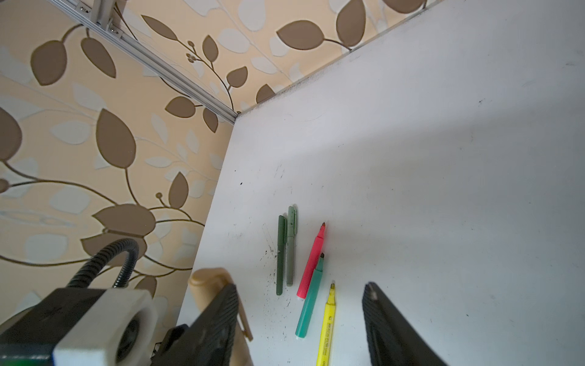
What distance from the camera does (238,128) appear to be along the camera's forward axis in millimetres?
737

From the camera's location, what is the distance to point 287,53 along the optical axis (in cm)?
55.1

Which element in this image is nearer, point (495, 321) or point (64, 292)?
point (64, 292)

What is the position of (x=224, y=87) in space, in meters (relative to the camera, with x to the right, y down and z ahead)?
(-0.257, -0.290, 0.700)

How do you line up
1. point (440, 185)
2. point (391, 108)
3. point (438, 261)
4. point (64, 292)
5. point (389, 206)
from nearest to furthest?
1. point (64, 292)
2. point (438, 261)
3. point (440, 185)
4. point (389, 206)
5. point (391, 108)

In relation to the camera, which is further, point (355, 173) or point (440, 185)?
point (355, 173)

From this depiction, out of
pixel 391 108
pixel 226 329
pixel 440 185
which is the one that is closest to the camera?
pixel 226 329

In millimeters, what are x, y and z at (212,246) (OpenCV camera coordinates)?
(-242, 181, 571)

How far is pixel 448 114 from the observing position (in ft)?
0.968

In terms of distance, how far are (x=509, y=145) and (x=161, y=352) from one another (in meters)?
0.388

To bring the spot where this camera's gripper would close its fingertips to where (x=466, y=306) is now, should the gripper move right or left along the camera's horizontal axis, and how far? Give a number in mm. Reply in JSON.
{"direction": "right", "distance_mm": 175}

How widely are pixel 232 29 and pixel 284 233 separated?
1.592ft

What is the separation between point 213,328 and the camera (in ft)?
0.226

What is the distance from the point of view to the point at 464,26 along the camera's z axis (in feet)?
1.071

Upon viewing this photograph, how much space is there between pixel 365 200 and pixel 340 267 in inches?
4.17

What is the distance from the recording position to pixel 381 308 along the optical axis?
0.249ft

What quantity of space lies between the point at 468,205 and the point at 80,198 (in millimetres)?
773

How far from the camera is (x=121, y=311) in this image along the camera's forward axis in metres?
0.097

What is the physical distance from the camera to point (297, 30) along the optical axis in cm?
49.2

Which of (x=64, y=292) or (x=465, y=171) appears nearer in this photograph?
(x=64, y=292)

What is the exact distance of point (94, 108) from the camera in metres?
0.533

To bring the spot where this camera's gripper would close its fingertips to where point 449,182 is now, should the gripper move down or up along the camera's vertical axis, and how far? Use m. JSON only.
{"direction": "up", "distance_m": 0.045}

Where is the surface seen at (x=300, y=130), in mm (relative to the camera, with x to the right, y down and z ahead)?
(1, -109, 504)

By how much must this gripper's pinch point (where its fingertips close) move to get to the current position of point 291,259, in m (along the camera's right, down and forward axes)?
(-0.014, 0.090, 0.283)

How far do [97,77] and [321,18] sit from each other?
600 millimetres

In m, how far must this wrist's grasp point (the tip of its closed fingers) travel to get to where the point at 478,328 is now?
0.229

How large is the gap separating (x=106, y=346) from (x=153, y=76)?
2.535ft
